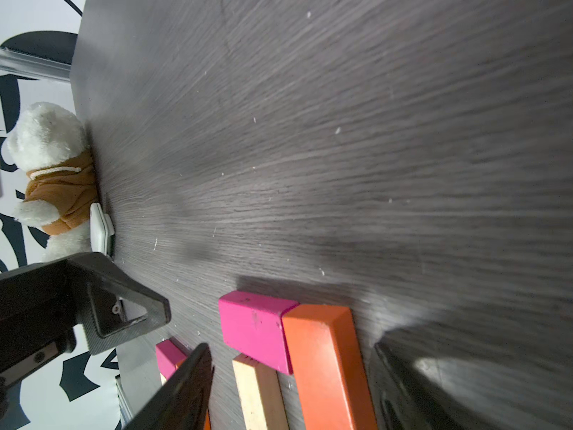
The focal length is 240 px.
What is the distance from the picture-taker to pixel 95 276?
160 millimetres

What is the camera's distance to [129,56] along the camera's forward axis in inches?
10.25

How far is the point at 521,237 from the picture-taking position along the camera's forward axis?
0.06m

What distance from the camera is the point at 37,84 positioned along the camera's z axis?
22.94 inches

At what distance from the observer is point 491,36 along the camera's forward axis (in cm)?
5.9

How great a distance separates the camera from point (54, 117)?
0.42m

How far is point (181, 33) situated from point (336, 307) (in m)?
0.20

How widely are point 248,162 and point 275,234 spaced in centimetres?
4.1

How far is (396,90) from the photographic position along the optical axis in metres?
0.08

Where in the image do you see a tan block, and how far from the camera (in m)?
(259, 394), 0.133 m

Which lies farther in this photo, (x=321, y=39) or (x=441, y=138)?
(x=321, y=39)

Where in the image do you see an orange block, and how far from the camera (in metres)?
(331, 368), 0.092 metres

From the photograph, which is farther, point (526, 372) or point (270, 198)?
point (270, 198)

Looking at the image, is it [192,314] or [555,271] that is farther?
[192,314]

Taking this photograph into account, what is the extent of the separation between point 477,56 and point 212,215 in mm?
157

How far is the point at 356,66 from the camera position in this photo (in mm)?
85

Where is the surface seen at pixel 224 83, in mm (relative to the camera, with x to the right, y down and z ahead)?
(-36, -72, 143)

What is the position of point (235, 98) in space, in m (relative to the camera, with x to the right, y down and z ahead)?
(-0.029, -0.062, 0.138)

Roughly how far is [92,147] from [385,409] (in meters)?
0.61
